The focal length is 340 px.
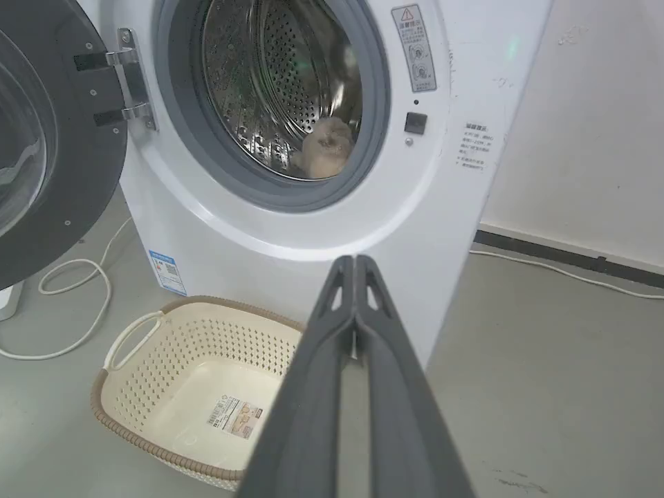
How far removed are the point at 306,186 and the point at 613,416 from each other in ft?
2.32

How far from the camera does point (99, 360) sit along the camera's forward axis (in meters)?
0.68

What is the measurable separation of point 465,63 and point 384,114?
0.339 feet

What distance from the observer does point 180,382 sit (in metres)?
0.63

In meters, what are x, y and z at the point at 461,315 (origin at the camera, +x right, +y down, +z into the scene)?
(0.306, 0.157, 0.790)

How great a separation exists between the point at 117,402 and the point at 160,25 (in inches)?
20.90

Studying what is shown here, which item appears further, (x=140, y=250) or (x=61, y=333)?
(x=140, y=250)

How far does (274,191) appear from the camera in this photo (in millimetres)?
537

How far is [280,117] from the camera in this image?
823mm

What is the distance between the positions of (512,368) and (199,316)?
626 mm

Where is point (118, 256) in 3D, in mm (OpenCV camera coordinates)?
(-581, 22, 933)

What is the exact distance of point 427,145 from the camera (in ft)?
1.26

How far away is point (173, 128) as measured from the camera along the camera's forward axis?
52.7cm

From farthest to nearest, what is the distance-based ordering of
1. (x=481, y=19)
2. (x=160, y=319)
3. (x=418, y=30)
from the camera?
(x=160, y=319) > (x=418, y=30) > (x=481, y=19)

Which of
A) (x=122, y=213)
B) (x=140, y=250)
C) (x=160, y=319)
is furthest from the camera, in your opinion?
(x=122, y=213)

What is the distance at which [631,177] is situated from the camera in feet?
2.47

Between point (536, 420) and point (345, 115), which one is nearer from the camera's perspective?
point (536, 420)

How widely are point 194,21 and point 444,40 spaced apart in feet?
1.13

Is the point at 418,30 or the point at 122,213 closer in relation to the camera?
the point at 418,30

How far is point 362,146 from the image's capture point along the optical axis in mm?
417

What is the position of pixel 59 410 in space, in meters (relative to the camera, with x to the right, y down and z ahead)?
(-0.482, 0.286, 0.596)

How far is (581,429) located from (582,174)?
57.4cm

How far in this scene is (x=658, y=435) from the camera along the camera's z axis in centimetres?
56.4
